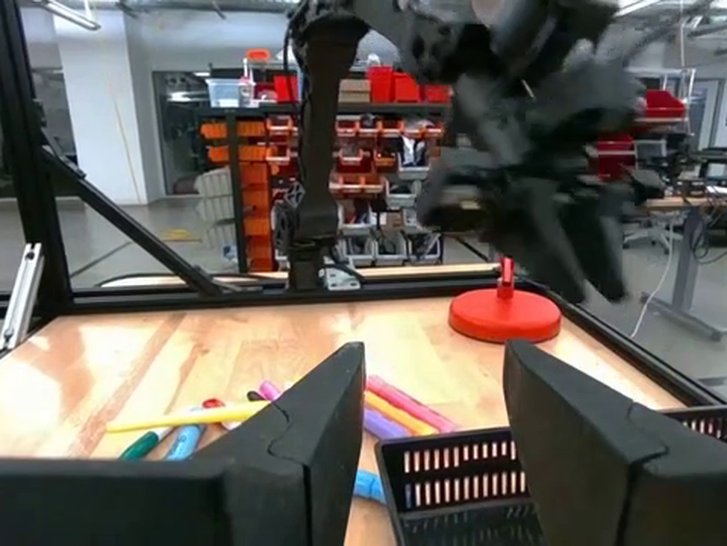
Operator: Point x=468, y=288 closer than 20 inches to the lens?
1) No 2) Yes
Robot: 1
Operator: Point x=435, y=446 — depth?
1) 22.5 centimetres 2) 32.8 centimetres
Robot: 2
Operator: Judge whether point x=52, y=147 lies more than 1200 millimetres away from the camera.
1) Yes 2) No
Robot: 2
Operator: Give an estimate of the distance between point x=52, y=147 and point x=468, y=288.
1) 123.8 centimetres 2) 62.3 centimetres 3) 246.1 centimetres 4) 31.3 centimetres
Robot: 2
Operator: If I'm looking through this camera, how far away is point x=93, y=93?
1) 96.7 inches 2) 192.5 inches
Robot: 2
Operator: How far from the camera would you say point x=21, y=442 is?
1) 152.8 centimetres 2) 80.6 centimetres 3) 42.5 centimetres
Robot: 3
